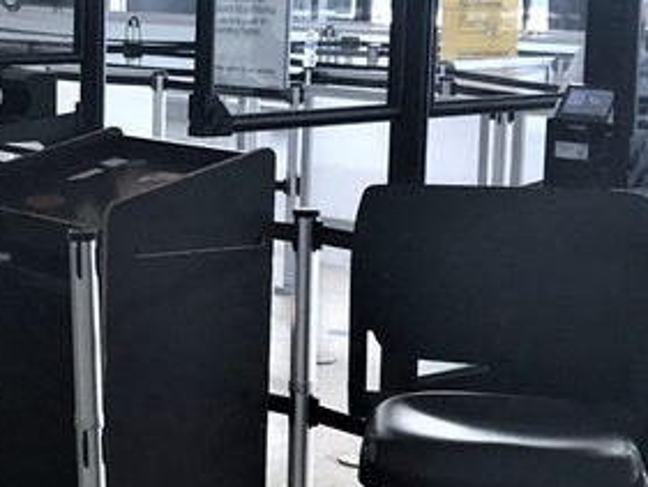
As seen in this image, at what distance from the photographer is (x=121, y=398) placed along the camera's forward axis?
3804 mm

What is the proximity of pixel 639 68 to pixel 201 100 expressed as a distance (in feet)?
4.55

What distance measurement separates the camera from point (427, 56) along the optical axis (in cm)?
396

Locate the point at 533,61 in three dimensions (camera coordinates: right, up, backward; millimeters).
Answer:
(521, 456, -4796)

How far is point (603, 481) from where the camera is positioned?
252cm

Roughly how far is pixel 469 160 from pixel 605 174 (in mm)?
6650

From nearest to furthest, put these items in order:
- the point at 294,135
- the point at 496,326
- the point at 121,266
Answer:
the point at 496,326, the point at 121,266, the point at 294,135

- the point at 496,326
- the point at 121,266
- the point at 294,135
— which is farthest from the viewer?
the point at 294,135

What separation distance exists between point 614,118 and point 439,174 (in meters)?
7.05

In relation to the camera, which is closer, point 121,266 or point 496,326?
point 496,326

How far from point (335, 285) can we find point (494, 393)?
17.8 feet

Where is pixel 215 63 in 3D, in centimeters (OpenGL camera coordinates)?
(-23, 38, -398)

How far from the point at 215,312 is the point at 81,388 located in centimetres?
39

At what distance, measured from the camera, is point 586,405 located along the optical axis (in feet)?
9.10

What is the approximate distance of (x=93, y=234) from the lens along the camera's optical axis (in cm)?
362

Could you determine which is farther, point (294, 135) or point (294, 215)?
point (294, 135)

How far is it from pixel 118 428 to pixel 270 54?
838 millimetres

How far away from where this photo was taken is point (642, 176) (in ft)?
8.93

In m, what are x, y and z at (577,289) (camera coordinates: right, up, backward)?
(0.36, -0.07, -2.75)

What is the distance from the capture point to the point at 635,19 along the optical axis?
269 centimetres

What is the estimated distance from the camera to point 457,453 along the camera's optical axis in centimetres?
257

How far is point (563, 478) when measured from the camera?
252cm

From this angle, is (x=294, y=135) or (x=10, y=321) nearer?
(x=10, y=321)
